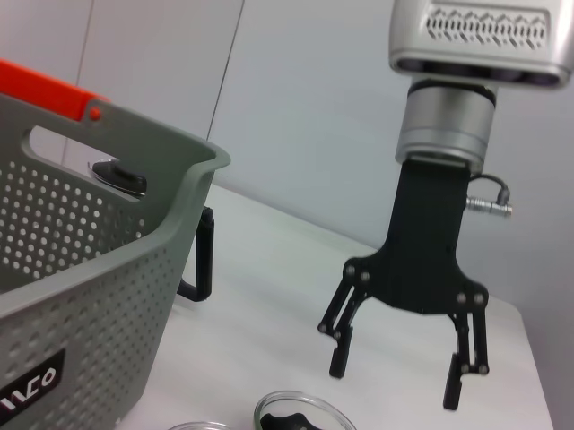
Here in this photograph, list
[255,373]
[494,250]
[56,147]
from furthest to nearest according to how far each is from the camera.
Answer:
[494,250], [56,147], [255,373]

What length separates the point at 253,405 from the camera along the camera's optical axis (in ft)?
1.424

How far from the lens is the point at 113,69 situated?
939 millimetres

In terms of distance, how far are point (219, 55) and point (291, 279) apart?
1.354ft

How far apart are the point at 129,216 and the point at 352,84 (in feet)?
1.720

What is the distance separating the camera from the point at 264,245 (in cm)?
75.9

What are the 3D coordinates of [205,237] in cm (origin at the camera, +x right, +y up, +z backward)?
(-6.7, -1.8, -49.1)

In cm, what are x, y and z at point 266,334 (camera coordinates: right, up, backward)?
(-1.3, -11.5, -53.9)

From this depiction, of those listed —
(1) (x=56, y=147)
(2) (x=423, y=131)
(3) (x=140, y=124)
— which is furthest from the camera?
(1) (x=56, y=147)

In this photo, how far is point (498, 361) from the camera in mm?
654

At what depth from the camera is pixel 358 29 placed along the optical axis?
81.6 cm

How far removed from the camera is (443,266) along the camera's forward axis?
34.3 cm

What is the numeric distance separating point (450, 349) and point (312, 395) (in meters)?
0.240

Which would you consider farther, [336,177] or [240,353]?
[336,177]

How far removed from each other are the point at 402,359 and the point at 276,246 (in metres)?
0.254

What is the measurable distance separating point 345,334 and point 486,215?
20.81 inches

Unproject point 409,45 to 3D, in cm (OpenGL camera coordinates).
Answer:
(7.2, 9.7, -30.7)

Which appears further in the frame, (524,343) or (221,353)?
(524,343)

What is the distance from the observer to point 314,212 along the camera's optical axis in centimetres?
90.9

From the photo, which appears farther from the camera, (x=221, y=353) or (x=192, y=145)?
(x=221, y=353)

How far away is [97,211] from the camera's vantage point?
16.51 inches

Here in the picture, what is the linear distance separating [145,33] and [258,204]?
337 millimetres

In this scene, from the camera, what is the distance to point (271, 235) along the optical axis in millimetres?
802
